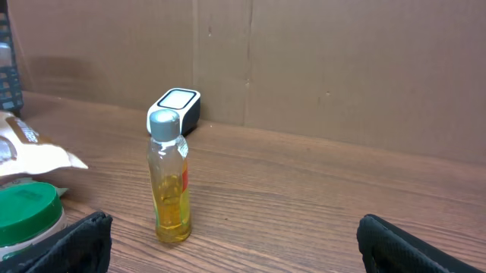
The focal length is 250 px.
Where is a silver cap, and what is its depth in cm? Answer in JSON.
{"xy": [164, 117], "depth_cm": 25.3}
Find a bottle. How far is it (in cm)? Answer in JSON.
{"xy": [168, 144], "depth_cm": 25.9}
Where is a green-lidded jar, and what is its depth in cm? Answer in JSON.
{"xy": [33, 216], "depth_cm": 22.8}
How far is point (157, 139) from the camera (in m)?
0.26
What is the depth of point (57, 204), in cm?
25.4
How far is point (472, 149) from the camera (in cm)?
52.9
